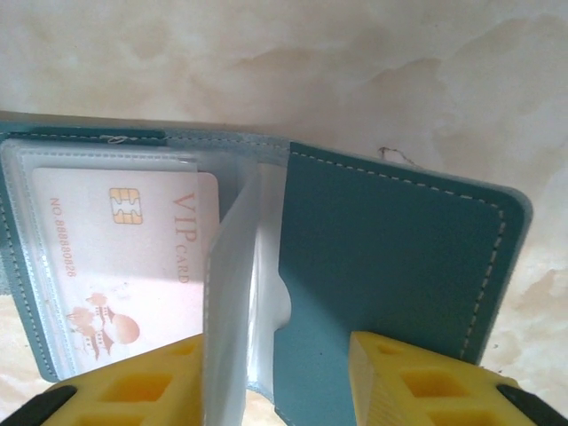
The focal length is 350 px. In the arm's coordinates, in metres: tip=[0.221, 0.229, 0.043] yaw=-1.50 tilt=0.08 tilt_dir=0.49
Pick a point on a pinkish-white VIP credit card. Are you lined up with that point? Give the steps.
Pinkish-white VIP credit card: at (124, 257)
Spot straight below the gripper: (287, 308)
Gap right in the image ~ -0.051 m
Gap up in the image ~ 0.016 m
Image right, in the arm's axes = (cos(yaw), sin(yaw)) = (cos(-1.50), sin(-1.50)) = (0.071, -0.997)
Image up, in the arm's axes = (-sin(yaw), cos(yaw)) = (0.997, 0.071)
Move = gap right * image right + gap up * image up = -0.051 * (0.071, -0.997) + 0.016 * (0.997, 0.071) = (0.012, 0.052) m
Target = tip + move = (0.221, 0.229) + (0.012, 0.052) = (0.233, 0.281) m
Distance to move = sqrt(0.012**2 + 0.052**2) = 0.053 m
Lined up (within 0.02 m)? 0.053 >= 0.02, so no
